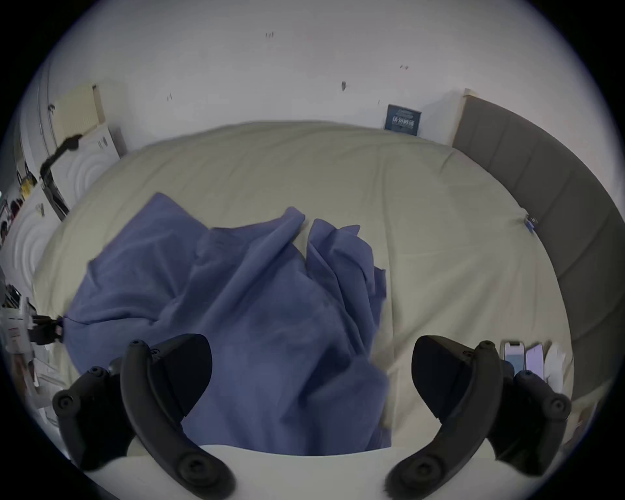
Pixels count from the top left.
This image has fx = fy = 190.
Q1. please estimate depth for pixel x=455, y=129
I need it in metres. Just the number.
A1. 0.632

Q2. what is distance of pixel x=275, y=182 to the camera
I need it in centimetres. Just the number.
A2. 34.2

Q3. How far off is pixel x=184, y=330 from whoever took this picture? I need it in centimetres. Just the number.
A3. 15.9

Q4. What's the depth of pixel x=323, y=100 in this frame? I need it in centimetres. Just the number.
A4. 68.8

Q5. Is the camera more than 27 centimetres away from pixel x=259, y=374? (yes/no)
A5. No.

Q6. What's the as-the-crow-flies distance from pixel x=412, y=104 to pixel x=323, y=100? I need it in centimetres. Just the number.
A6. 44.3

